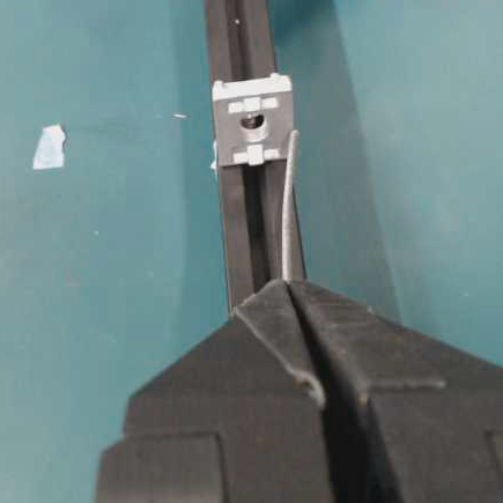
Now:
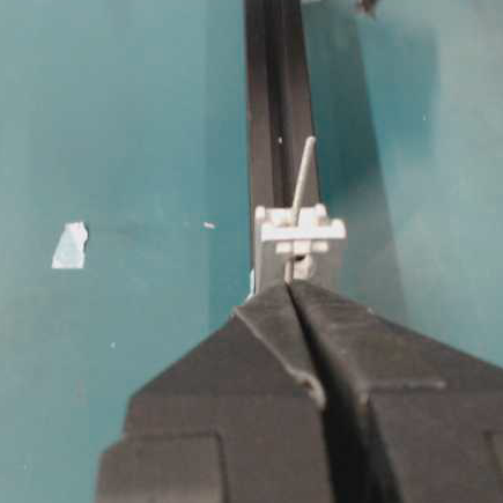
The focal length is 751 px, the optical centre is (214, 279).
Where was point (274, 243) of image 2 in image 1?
[227, 103]
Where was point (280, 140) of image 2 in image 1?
[237, 21]
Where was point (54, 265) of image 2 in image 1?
[36, 166]
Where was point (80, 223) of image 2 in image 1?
[57, 126]
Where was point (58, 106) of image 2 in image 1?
[26, 19]
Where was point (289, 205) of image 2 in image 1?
[248, 79]
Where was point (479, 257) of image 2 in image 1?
[440, 121]
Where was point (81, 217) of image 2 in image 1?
[56, 120]
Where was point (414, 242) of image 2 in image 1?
[377, 113]
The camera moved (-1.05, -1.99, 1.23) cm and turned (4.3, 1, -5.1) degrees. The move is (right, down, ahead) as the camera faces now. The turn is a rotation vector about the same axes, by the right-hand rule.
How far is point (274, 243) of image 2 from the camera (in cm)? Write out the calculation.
Match in image 1: (227, 103)
Lens distortion: small
With the camera's turn undone = (227, 103) rotated by (-4.3, -1, 5.1) degrees = (227, 163)
Shift in y = 163 - 243 = -80 px
Pixels from centre = 163 - 279 = -116 px
Depth = (focal length × move down - pixels from centre × move ahead) / shift = (751 × (-1.99) - (-116) × 1.23) / (-80) = (-1494.49 - (-142.68)) / (-80) = -1351.81 / (-80) = 16.9 cm
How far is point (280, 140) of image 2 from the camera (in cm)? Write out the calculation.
Match in image 1: (237, 21)
Lens distortion: small
With the camera's turn undone = (237, 21) rotated by (-4.3, -1, 5.1) degrees = (243, 85)
Shift in y = 85 - 140 = -55 px
Pixels from centre = 85 - 279 = -194 px
Depth = (focal length × move down - pixels from centre × move ahead) / shift = (751 × (-1.99) - (-194) × 1.23) / (-55) = (-1494.49 - (-238.62)) / (-55) = -1255.87 / (-55) = 22.8 cm
